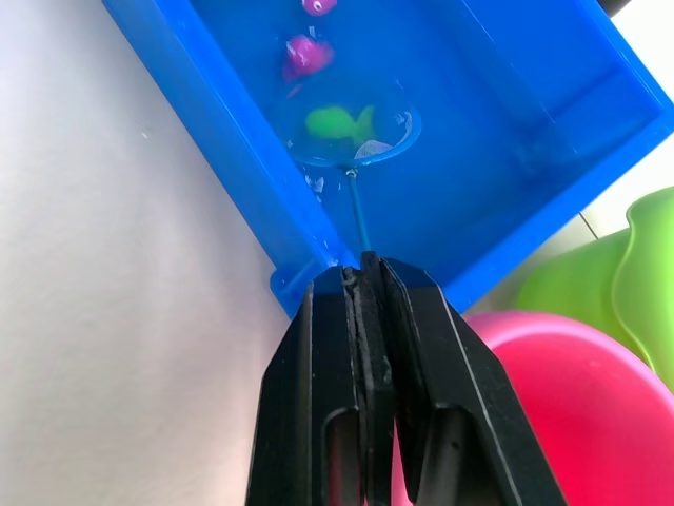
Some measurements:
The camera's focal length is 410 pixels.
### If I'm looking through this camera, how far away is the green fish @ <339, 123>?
20.6 cm.

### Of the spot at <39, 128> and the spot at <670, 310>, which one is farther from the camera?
The spot at <39, 128>.

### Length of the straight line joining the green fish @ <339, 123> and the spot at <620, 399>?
16.6 cm.

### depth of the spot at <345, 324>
6.8 cm.

